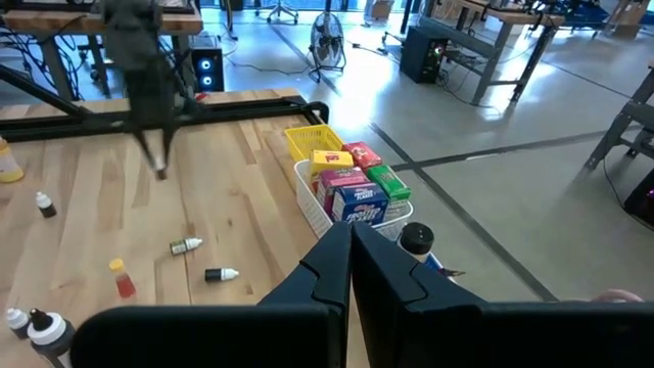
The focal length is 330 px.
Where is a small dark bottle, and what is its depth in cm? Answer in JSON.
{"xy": [44, 202], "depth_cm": 54.0}
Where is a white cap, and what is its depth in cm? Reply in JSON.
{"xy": [16, 317], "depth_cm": 38.9}
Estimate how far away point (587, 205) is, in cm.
216.9
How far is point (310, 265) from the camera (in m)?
0.074
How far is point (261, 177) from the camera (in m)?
0.703
